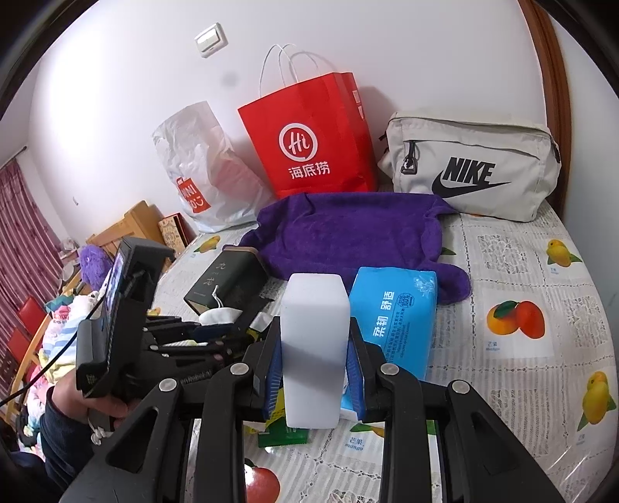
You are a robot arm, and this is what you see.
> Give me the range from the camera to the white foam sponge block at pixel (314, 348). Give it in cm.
9.8 centimeters
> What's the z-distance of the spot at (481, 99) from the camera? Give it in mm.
332 millimeters
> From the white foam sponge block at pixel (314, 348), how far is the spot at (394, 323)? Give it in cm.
11.9 centimeters
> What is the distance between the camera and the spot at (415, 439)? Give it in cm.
4.4 centimeters
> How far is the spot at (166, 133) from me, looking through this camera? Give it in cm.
39.0 centimeters
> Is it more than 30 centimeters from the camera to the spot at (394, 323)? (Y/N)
N
